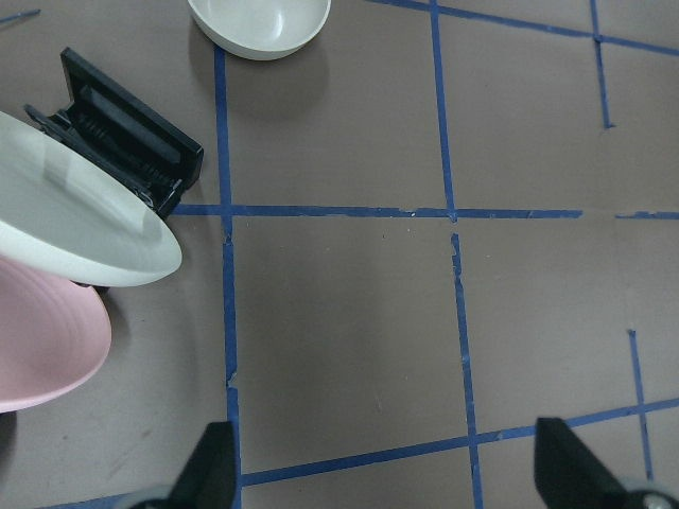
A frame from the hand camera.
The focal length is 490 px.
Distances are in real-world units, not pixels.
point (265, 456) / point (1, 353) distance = 0.228 m
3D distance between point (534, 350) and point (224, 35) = 0.450 m
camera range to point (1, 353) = 0.304 m
